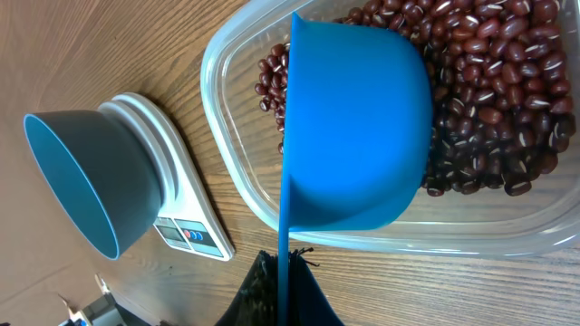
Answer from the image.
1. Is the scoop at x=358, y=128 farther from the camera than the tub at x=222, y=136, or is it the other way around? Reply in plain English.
Of the two, the scoop at x=358, y=128 and the tub at x=222, y=136, the farther is the tub.
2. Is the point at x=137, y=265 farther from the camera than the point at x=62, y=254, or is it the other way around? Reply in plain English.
Of the two, the point at x=137, y=265 and the point at x=62, y=254, the farther is the point at x=62, y=254.
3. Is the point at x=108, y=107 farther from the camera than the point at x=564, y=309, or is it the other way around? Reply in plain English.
Of the two, the point at x=108, y=107 and the point at x=564, y=309, the farther is the point at x=108, y=107.
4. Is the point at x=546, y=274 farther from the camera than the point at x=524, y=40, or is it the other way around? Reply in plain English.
Of the two, the point at x=546, y=274 and the point at x=524, y=40, the farther is the point at x=546, y=274.
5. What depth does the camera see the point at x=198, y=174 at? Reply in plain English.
Looking through the camera, the point at x=198, y=174 is about 13.2 inches away.
